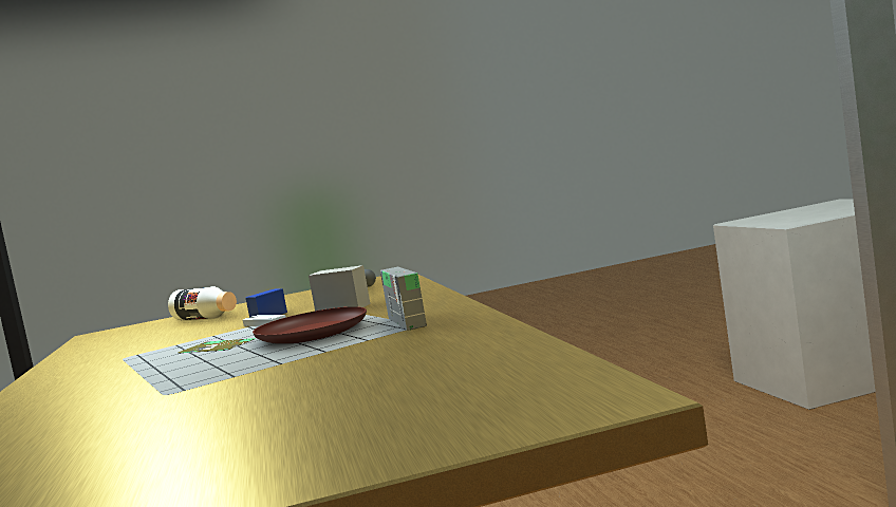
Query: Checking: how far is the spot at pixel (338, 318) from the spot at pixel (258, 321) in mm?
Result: 146 millimeters
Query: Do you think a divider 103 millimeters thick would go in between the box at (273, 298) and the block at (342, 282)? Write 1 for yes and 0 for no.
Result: 0
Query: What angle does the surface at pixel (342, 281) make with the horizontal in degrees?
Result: 90 degrees
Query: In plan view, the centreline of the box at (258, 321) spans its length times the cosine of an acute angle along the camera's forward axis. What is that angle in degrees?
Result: 51 degrees
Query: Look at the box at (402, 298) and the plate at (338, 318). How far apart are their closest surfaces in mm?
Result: 25 millimeters
